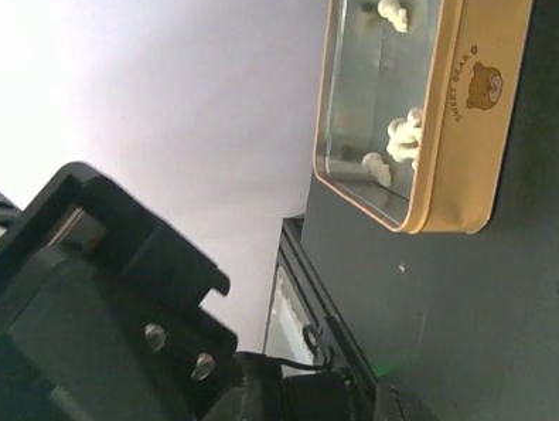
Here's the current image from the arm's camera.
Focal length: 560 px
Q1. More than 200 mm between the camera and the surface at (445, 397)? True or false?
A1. true

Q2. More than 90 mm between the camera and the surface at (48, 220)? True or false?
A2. true

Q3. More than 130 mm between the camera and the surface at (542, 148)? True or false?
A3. true

